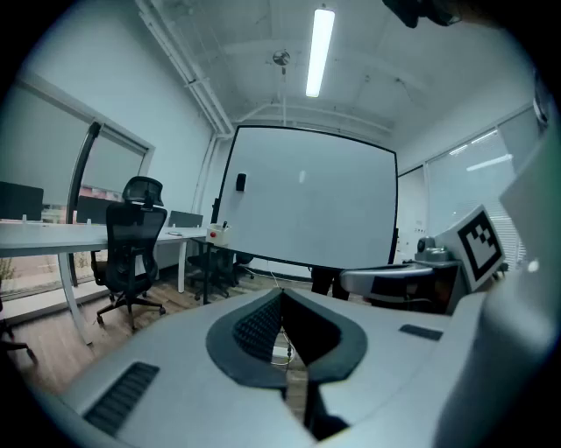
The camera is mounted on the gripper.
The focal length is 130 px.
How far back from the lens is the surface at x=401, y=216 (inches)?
85.7
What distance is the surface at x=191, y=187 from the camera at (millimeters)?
2157
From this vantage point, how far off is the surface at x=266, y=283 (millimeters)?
2254
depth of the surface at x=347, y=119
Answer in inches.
88.0
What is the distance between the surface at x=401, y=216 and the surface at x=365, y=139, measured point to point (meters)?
1.893
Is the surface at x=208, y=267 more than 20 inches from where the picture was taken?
yes
